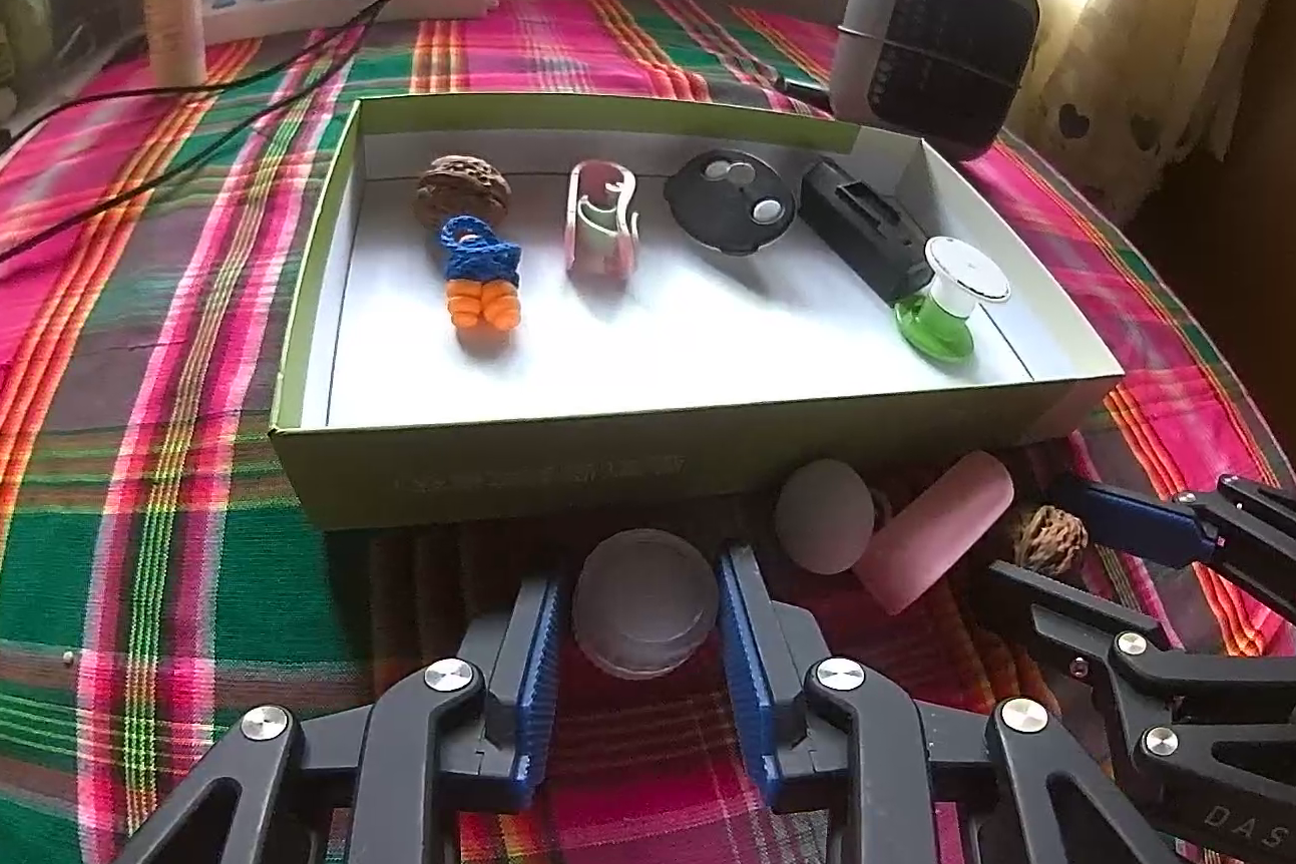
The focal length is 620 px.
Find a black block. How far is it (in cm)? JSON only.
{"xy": [863, 226], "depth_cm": 21.3}
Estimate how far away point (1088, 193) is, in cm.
69.1
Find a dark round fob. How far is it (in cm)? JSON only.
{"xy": [730, 200], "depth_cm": 20.5}
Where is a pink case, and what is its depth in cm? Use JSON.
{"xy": [933, 528], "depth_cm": 12.7}
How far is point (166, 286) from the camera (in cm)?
16.0
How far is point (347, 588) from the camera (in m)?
0.117
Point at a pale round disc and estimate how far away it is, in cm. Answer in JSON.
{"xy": [823, 528], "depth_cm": 12.8}
